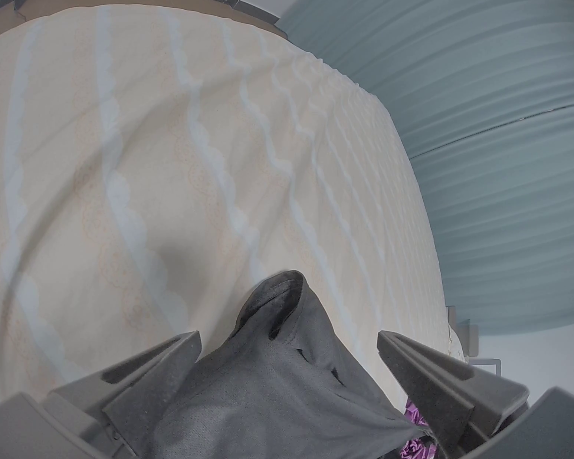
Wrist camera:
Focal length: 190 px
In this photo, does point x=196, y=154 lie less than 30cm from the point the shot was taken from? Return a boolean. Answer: true
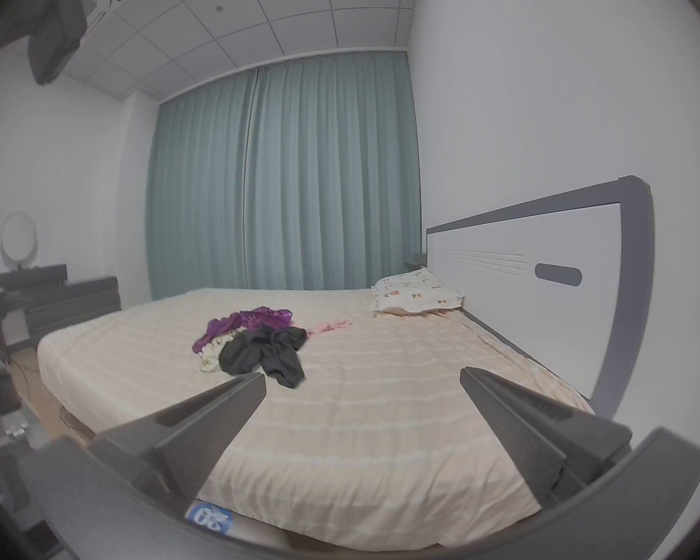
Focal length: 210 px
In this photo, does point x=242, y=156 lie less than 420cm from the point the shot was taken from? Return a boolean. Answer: true
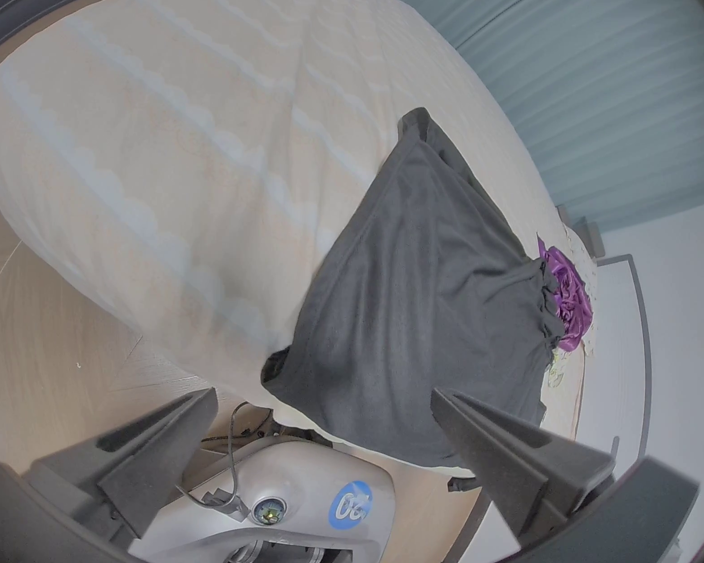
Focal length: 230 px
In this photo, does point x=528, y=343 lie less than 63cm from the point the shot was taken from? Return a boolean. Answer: true
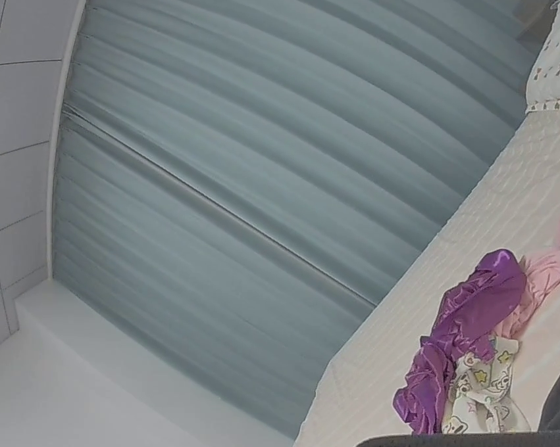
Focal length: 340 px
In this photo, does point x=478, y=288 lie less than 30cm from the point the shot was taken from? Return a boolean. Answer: false
